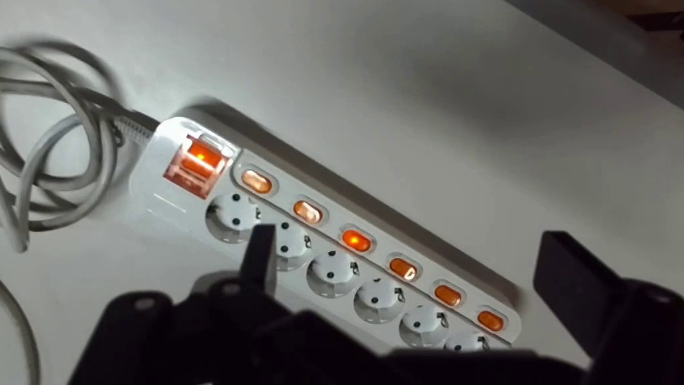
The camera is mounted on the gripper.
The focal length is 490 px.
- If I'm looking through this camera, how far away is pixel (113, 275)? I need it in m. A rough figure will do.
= 0.38
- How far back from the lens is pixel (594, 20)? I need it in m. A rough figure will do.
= 0.36
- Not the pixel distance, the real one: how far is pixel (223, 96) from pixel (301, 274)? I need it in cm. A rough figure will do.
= 14
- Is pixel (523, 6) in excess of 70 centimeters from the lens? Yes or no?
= No.
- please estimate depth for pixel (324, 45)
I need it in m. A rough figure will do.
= 0.35
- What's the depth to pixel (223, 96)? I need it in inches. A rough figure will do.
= 14
